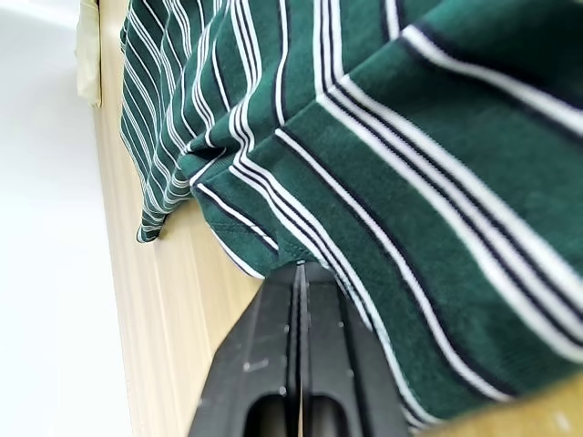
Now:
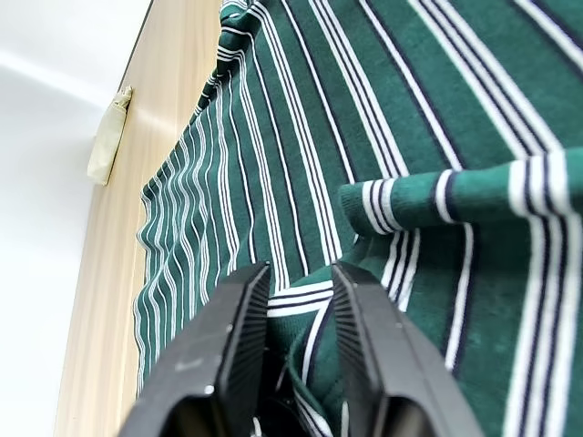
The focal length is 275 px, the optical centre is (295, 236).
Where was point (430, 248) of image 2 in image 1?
moved
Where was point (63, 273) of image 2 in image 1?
[88, 206]
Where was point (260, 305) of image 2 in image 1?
on the gripper
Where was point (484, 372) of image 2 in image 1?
moved
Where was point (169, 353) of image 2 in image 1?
on the gripper
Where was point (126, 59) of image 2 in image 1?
out of view
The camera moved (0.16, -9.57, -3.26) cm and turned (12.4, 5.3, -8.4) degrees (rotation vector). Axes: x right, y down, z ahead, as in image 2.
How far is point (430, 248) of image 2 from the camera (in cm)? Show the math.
Same point in image 1: it moved, so can't triangulate
Depth by eye ~ 7.8 cm
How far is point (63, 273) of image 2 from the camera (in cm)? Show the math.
Same point in image 1: (88, 206)
Lens distortion: small
Corrected for the turn = (88, 206) rotated by (-12.4, -5.3, 8.4) degrees = (51, 232)
Disparity in y = 232 - 273 = -41 px
Pixels from centre = 232 - 236 = -4 px
Depth = (focal length * move down - pixels from centre * move ahead) / disparity = (275 * (-9.57) - (-4) * (-3.26)) / (-41) = (-2631.75 - 13.04) / (-41) = -2644.79 / (-41) = 64.5 cm
